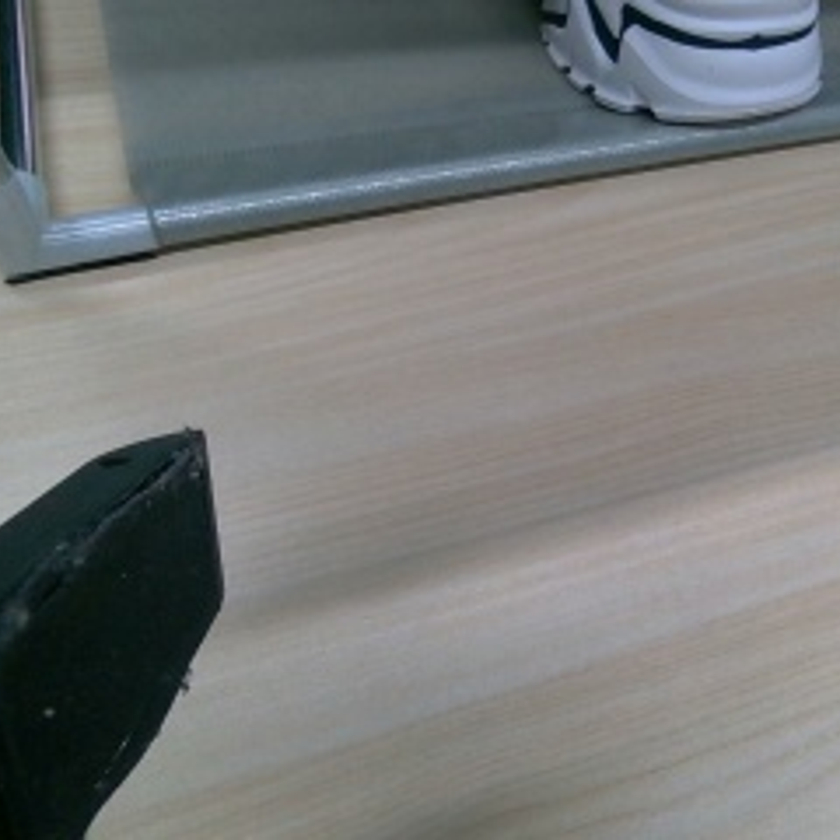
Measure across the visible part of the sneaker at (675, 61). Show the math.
Real span ≈ 8.4 cm
Opposite edges: (554, 61), (820, 61)
Span in the image = 820 - 554 = 266 px
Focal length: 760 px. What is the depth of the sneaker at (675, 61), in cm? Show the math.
Distance = focal length × real span / span in the image = 760 × 8.4 / 266 = 24.0 cm
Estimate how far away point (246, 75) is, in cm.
23.0
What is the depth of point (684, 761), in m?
0.146
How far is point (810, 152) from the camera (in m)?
0.252
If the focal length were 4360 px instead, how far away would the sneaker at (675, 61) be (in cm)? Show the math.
Distance = focal length × real span / span in the image = 4360 × 8.4 / 266 = 137.7 cm
